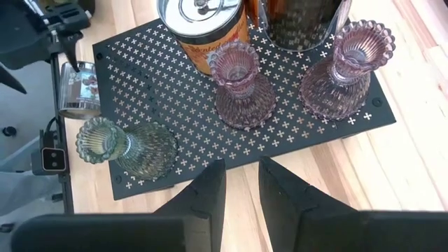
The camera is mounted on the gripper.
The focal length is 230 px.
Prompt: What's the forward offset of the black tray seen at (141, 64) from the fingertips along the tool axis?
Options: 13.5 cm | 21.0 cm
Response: 21.0 cm

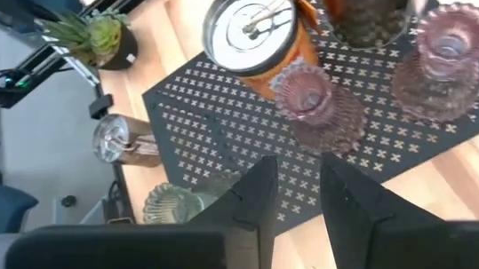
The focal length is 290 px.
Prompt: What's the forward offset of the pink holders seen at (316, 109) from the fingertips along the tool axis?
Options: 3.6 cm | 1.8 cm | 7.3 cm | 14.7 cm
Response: 7.3 cm

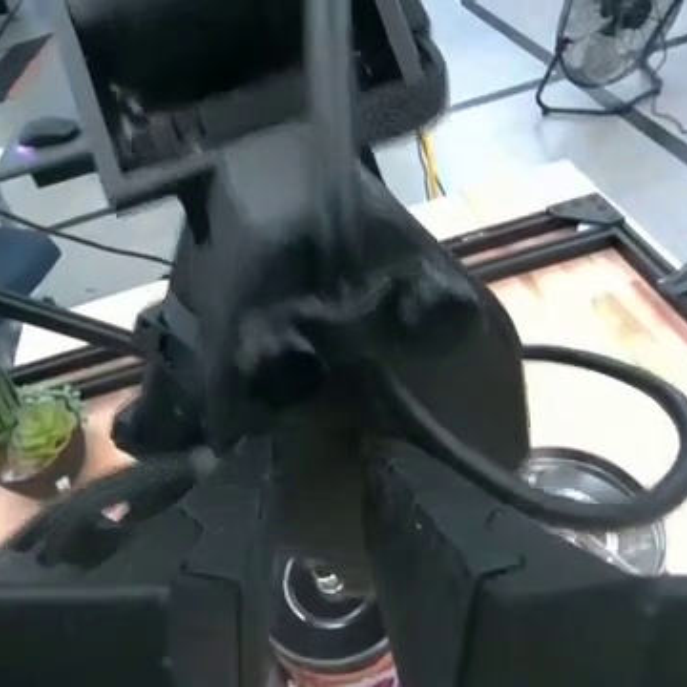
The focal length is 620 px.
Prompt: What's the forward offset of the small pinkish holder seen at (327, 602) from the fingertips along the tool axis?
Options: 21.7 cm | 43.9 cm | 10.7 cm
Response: 10.7 cm

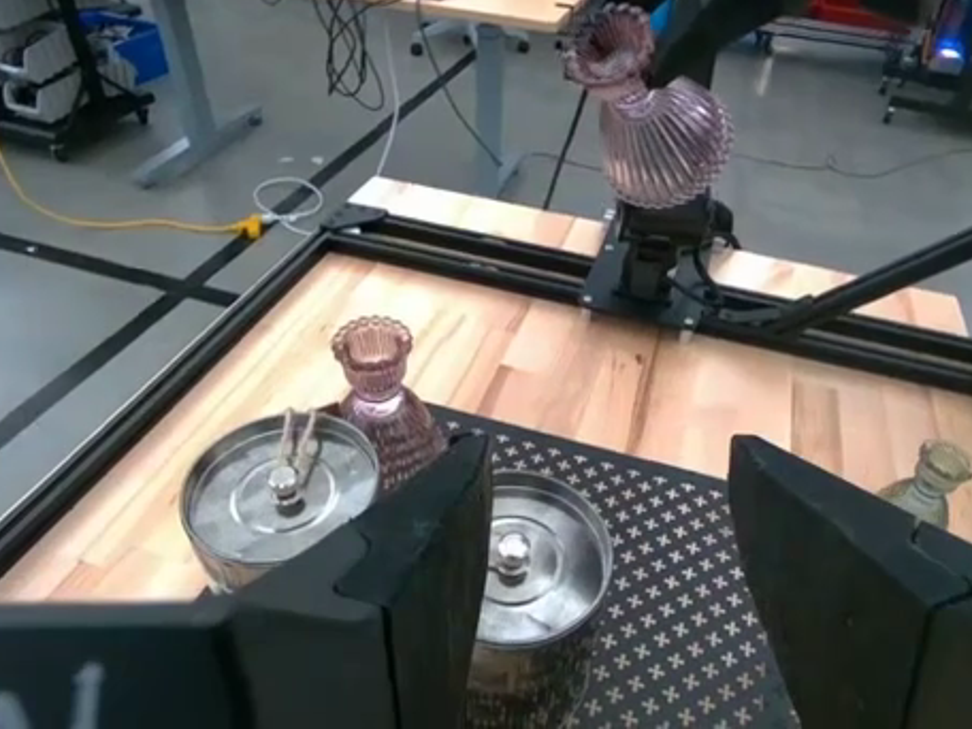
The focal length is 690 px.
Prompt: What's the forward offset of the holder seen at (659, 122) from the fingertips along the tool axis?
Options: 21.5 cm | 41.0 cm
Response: 21.5 cm

